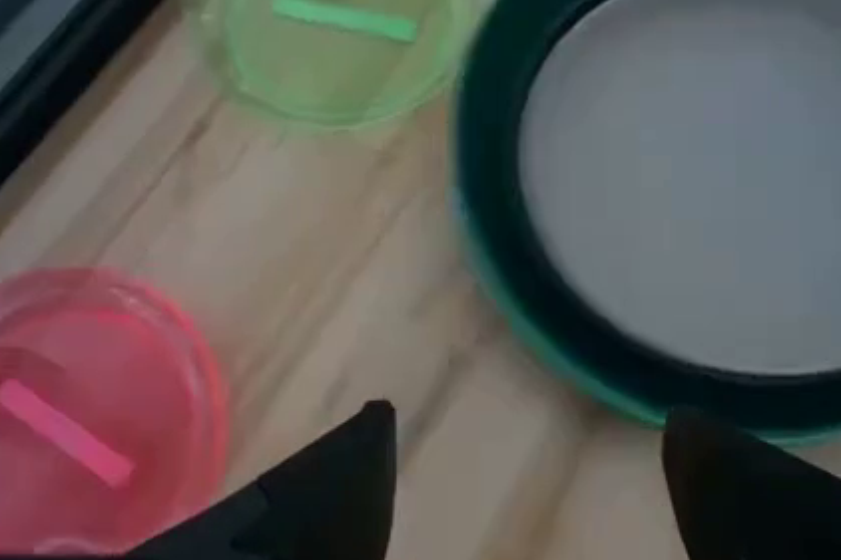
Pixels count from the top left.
In which lateral direction, left or right, does the red plate at (32, 413) sit relative to the gripper? -> Left.
The red plate at (32, 413): how far in front of the fingers, along the direction the hand points? -> Approx. 15.6 centimetres.
